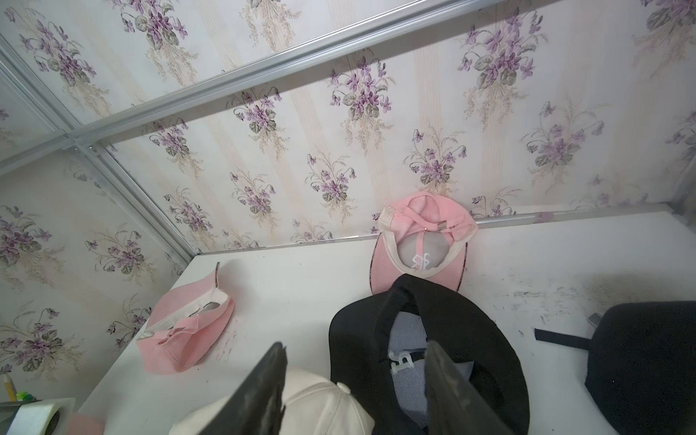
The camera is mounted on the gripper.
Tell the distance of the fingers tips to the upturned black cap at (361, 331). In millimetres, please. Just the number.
300
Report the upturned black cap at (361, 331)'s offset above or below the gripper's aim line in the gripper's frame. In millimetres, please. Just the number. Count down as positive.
225
